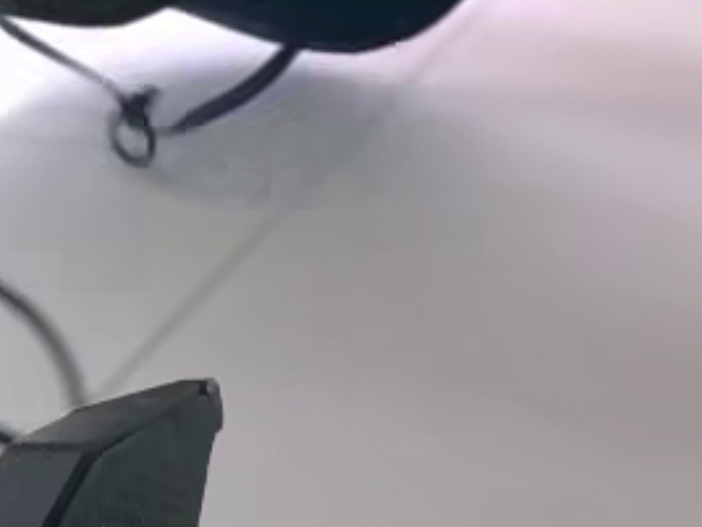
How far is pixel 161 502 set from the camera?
0.087 metres

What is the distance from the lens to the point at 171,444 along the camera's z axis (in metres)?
0.090

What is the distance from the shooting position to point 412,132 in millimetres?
510

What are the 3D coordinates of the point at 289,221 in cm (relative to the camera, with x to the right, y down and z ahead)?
(-2.6, -1.8, 45.8)

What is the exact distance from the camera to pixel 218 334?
0.402 metres

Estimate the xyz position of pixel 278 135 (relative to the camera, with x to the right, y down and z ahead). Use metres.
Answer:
(-0.033, -0.062, 0.514)

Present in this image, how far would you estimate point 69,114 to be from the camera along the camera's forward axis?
21.26 inches

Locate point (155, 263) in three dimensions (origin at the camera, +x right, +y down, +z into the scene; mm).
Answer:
(-80, 1, 442)

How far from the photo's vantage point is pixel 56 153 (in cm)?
51.2

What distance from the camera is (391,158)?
492 millimetres

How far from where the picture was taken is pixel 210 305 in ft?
1.370

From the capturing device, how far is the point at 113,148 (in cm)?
51.3
